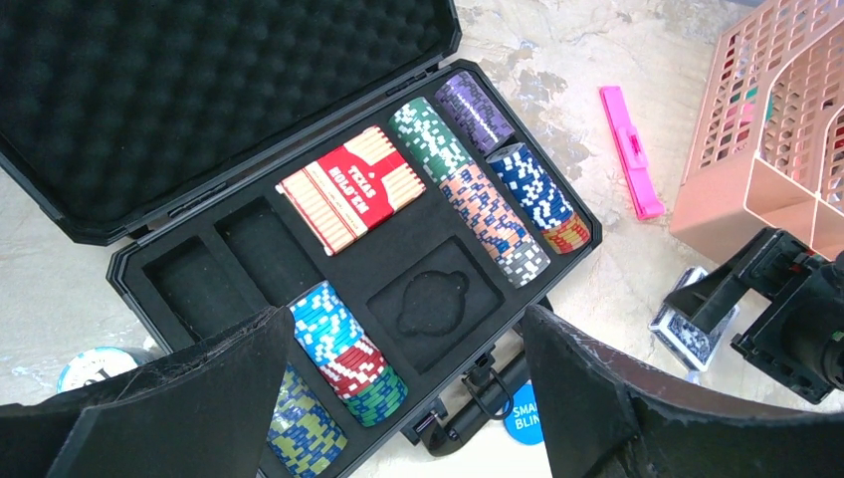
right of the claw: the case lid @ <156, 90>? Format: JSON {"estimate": false}
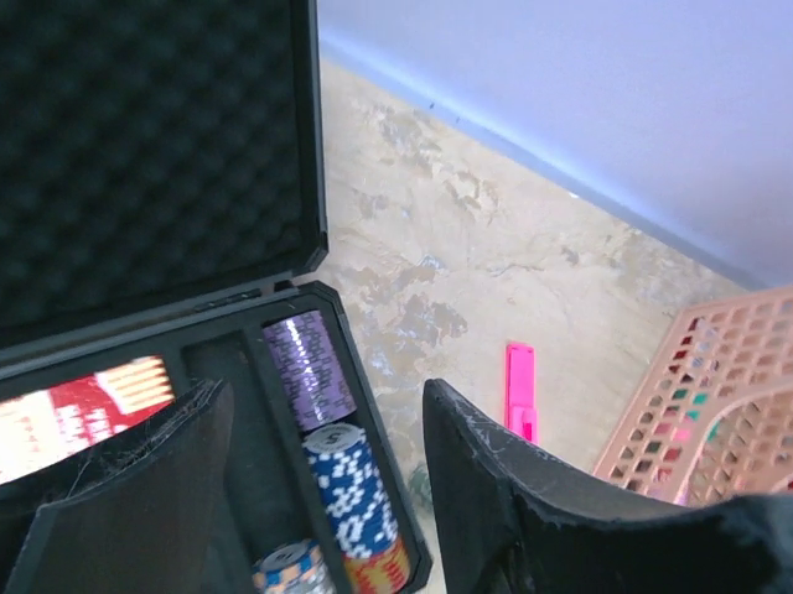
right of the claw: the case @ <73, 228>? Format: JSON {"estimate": false}
